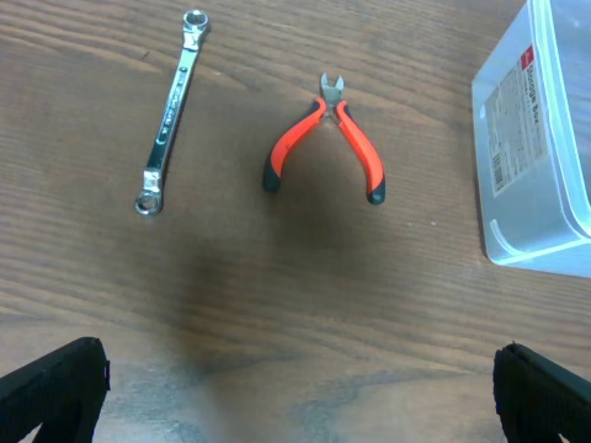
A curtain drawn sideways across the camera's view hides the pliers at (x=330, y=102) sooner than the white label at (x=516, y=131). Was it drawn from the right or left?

left

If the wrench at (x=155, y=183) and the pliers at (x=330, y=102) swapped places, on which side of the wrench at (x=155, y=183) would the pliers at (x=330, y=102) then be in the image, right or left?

left

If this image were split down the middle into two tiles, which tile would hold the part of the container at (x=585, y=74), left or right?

right

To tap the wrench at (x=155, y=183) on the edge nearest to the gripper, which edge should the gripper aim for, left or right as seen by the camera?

right

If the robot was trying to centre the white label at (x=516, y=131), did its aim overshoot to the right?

no

